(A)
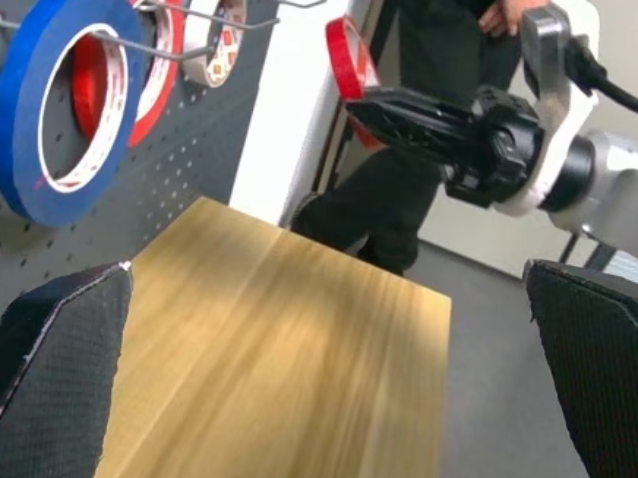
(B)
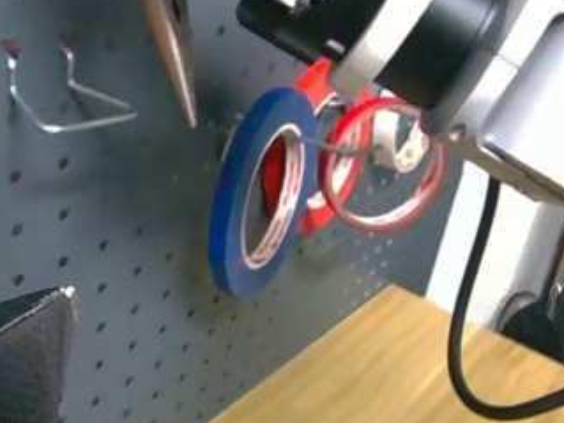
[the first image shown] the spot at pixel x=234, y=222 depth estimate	57.9 cm
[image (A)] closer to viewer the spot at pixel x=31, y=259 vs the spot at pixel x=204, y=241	The spot at pixel x=31, y=259
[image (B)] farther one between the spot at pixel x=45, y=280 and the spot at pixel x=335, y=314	The spot at pixel x=335, y=314
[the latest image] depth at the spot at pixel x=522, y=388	57.0 cm
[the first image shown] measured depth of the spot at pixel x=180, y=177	52.5 cm
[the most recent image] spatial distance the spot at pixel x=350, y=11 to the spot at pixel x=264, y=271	21.9 cm
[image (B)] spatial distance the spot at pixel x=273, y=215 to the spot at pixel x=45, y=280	14.8 cm
